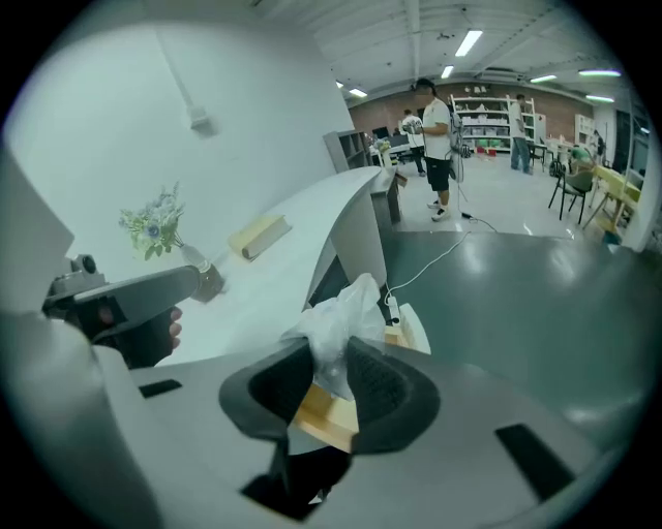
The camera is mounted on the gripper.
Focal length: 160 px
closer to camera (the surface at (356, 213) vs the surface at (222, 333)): The surface at (222, 333)
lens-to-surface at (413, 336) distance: 18.9 cm
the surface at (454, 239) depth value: 112.2 cm
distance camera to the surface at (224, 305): 28.5 cm
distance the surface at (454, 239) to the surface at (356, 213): 102.8 cm
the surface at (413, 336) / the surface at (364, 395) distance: 14.4 cm
